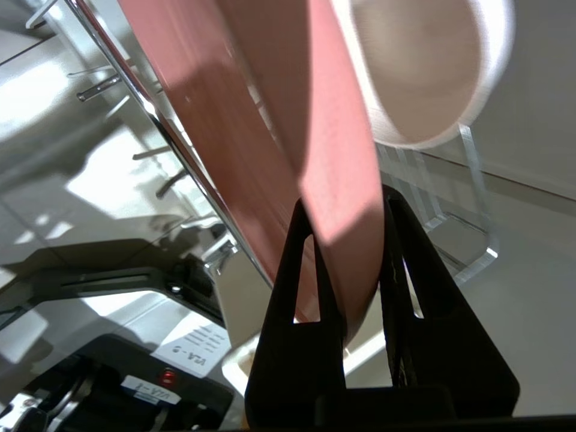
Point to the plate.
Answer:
(270,120)

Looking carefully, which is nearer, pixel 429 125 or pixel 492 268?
pixel 429 125

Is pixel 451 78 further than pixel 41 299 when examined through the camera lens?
No

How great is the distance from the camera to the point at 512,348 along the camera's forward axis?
0.270m

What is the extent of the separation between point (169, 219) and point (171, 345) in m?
0.268

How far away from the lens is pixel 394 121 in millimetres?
235

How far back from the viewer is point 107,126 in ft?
2.325

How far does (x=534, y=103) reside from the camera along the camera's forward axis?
32.0 centimetres

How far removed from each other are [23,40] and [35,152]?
0.573 ft

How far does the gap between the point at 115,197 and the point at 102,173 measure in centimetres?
4.9

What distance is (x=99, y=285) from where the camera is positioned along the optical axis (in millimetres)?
581

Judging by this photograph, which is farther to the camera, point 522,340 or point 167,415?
point 167,415

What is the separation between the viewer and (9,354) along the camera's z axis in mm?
559

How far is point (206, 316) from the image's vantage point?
2.028 feet

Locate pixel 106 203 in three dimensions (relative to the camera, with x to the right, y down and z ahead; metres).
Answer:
(-0.335, -0.024, 0.752)

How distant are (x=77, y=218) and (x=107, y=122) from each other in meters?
0.188

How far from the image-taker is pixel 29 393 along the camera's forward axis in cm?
61.0

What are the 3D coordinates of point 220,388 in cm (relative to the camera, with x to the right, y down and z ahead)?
(-11.5, 29.6, 67.4)
